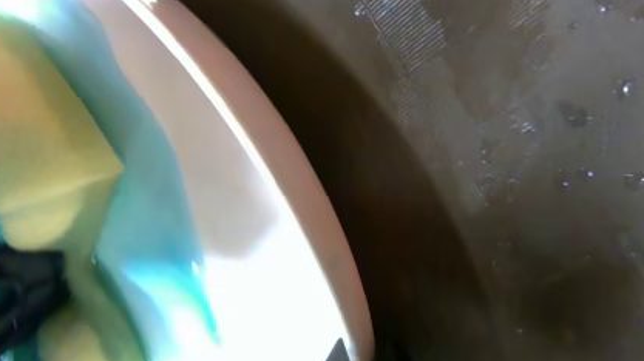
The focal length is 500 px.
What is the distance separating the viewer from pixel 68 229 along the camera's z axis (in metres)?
0.136

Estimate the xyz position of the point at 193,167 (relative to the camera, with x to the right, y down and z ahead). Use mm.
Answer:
(-27, -3, 109)

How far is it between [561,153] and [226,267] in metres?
0.075

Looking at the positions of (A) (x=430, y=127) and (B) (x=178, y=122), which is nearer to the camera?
(A) (x=430, y=127)

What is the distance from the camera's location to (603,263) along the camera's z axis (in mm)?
69

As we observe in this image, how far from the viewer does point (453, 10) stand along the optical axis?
71 mm

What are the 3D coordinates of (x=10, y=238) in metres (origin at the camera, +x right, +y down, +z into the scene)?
(-0.075, 0.014, 0.128)

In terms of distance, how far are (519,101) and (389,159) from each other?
0.079ft

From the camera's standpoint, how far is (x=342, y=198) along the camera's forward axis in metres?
0.093

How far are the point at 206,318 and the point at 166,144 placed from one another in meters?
0.043

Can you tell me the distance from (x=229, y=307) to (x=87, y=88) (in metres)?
0.061

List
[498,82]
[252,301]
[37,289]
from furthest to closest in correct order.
[37,289] > [252,301] > [498,82]

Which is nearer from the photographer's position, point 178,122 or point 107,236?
point 178,122

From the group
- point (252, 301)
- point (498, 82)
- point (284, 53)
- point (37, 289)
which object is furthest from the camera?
point (37, 289)

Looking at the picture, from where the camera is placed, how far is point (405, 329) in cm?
9.4

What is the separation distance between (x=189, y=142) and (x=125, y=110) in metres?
0.020

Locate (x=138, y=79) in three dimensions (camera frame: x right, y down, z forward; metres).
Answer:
(-0.038, -0.021, 0.108)

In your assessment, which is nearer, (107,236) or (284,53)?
(284,53)

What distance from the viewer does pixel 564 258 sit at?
7.2 cm

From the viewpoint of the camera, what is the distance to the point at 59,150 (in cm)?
12.3

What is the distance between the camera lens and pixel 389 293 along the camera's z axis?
0.306 feet

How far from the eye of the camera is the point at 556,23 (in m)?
0.063

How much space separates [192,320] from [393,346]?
0.202ft
